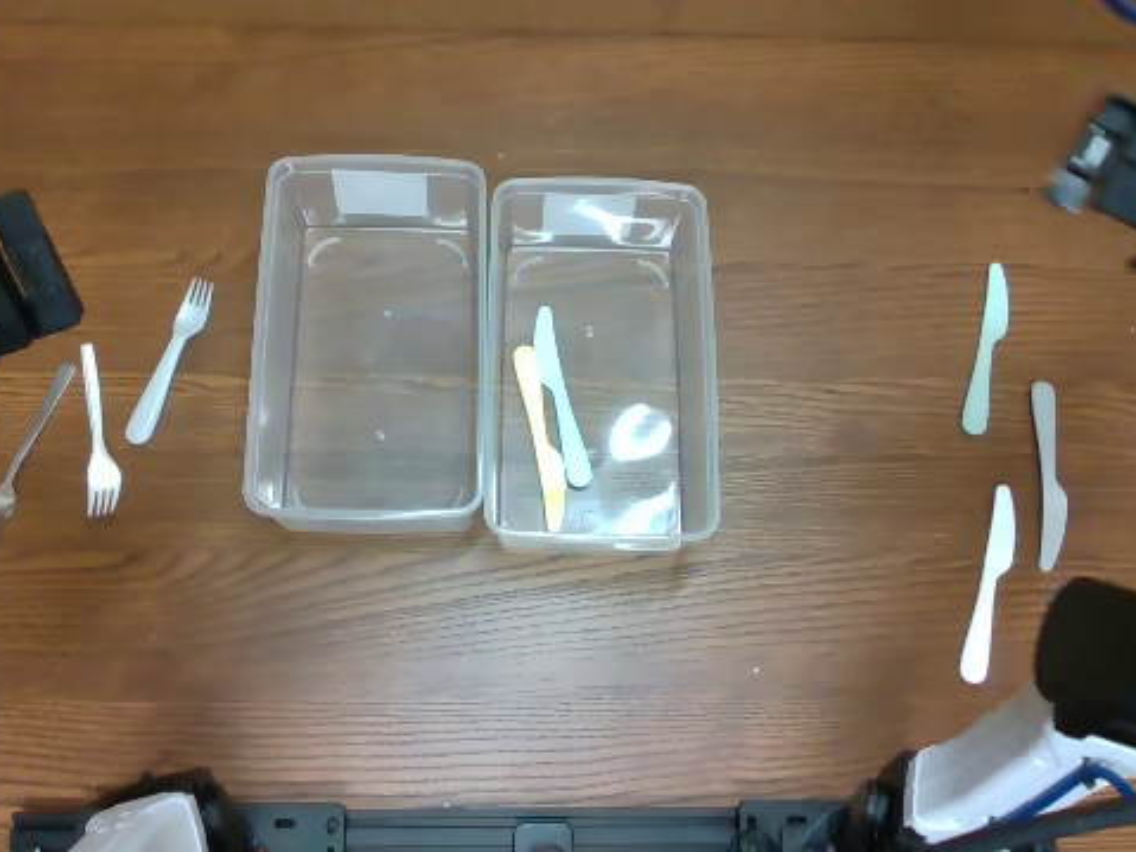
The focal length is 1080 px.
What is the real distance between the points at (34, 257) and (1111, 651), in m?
0.526
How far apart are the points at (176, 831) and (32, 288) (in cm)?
33.0
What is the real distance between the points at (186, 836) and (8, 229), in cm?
36.8
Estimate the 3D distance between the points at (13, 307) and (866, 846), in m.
0.620
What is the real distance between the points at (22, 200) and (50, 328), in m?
0.063
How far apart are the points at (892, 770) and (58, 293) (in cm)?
59.7
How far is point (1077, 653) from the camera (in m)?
0.498
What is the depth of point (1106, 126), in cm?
63.2
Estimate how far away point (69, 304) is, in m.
0.533
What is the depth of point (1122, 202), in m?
0.613
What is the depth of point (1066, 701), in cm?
49.8
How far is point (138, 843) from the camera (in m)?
0.587
